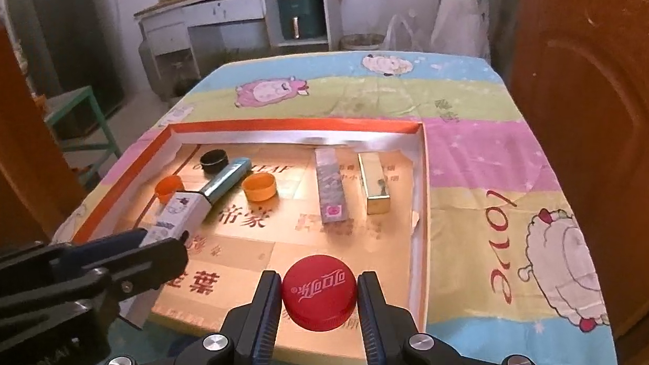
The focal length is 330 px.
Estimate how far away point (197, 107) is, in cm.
47.8
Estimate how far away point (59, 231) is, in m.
0.286
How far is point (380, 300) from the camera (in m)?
0.101
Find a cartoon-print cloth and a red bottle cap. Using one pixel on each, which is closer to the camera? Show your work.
Cartoon-print cloth: at (485, 163), depth ≈ 29.5 cm
Red bottle cap: at (320, 299), depth ≈ 11.7 cm
Compare the depths: 11.7 < 29.5
Closer: red bottle cap
